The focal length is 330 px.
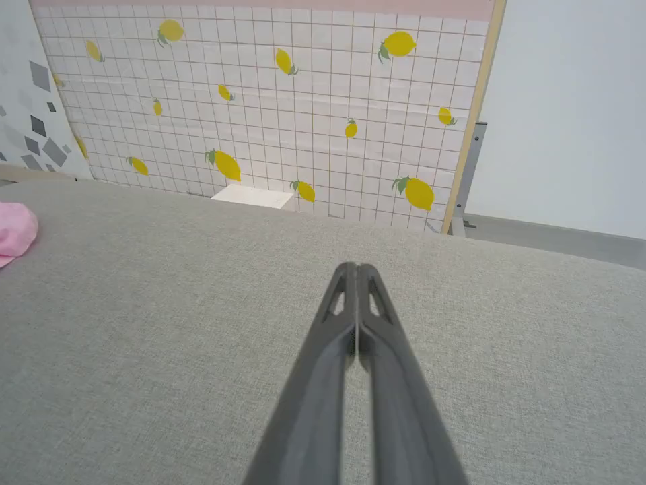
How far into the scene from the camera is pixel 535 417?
0.733 feet

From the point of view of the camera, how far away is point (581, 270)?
14.87 inches

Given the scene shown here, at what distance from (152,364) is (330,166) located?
760mm

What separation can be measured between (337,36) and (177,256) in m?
0.659

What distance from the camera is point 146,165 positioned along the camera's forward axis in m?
1.146

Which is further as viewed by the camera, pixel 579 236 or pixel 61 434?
pixel 579 236

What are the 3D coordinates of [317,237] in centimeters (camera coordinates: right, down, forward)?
(-0.6, -0.6, 41.5)

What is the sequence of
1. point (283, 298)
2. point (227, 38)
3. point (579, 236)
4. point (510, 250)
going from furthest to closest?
point (579, 236) > point (227, 38) > point (510, 250) > point (283, 298)

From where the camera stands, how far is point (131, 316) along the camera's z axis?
0.301 metres

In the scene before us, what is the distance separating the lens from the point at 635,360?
265 mm

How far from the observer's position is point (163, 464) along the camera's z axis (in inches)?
8.13

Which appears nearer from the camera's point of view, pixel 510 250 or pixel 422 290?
pixel 422 290

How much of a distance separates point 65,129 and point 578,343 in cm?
148.6

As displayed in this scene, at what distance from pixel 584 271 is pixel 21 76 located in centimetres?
158.2

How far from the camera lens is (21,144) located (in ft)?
4.171

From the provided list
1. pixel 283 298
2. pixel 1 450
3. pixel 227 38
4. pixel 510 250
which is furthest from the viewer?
pixel 227 38

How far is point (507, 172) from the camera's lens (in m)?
0.965

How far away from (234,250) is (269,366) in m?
0.165

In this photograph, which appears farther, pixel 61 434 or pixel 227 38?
pixel 227 38

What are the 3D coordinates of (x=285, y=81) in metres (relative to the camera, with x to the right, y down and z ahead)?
(-0.093, -0.411, 0.855)

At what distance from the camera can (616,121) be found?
812 mm

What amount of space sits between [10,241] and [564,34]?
1.123m

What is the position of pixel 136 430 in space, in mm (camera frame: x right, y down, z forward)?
(-122, 123, 223)
